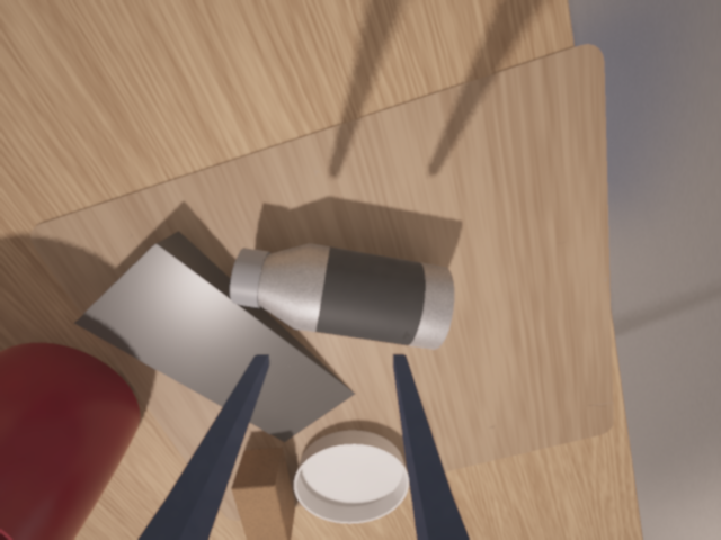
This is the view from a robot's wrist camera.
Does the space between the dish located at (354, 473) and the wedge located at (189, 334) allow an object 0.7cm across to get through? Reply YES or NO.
YES

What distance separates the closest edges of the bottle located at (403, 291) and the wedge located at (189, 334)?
Approximately 0.7cm

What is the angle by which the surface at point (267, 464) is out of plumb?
Approximately 0°

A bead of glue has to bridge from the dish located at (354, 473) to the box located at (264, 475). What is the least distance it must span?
Approximately 0.7cm

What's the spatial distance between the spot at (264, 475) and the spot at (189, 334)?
Approximately 11.6cm

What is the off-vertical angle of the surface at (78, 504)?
Approximately 2°

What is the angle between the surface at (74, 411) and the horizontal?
Approximately 85°

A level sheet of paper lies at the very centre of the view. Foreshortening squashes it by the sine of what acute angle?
Approximately 68°

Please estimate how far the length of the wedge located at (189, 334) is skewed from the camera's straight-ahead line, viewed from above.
Approximately 36°

